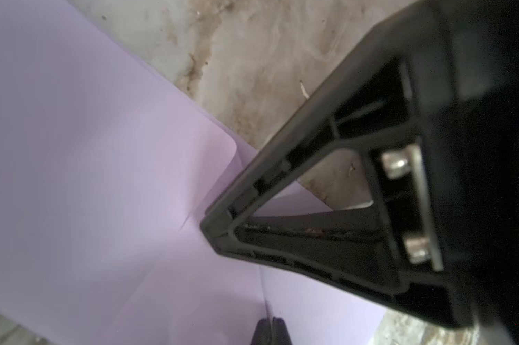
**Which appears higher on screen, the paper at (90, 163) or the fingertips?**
the paper at (90, 163)

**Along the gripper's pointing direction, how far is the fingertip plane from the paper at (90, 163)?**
roughly 1.0 in

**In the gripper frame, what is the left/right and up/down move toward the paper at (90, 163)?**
2.7 in left, 2.4 in up

